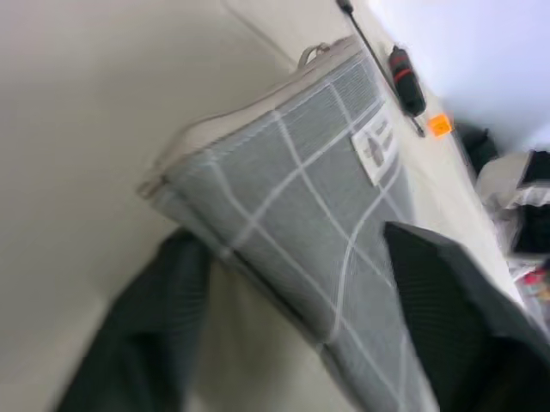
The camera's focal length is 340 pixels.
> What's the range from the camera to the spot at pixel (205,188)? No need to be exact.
76mm
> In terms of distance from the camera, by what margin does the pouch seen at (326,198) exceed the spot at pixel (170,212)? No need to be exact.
44mm
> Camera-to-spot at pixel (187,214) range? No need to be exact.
77mm
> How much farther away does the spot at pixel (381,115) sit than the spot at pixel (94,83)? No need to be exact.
49mm
